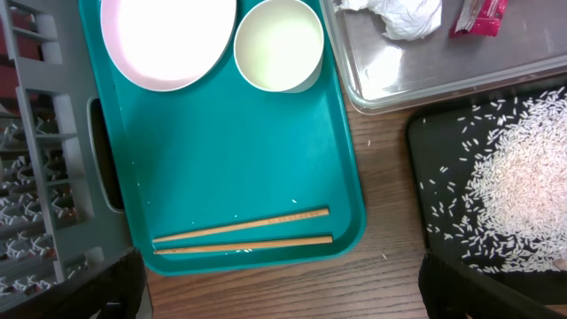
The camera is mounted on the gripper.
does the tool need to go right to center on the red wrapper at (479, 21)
Yes
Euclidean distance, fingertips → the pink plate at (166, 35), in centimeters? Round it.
About 35 cm.
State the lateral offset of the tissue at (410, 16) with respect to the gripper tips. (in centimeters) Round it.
Something like 11 cm to the right.
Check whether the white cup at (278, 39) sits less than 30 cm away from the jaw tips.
Yes
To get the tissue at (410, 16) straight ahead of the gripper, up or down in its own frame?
In the gripper's own frame, pointing straight at the tissue at (410, 16) requires the gripper to move up.
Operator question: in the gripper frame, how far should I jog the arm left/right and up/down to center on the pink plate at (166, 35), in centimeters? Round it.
Move 14 cm to the left and 6 cm up.
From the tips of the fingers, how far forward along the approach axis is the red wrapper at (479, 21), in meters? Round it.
About 0.18 m.
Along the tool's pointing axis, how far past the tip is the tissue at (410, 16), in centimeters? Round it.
About 21 cm, forward only.
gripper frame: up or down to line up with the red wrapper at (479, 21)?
Move up.
